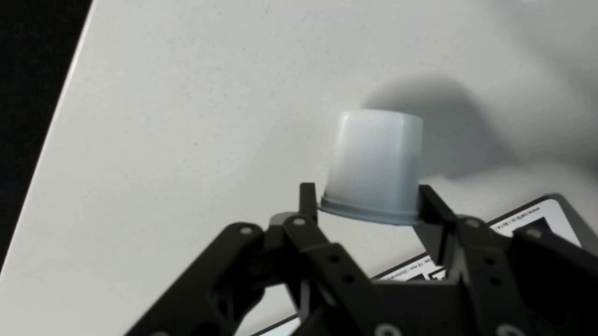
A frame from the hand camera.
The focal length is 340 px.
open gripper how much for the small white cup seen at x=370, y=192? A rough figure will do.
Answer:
4 centimeters
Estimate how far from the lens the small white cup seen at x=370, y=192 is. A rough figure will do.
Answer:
14 centimeters
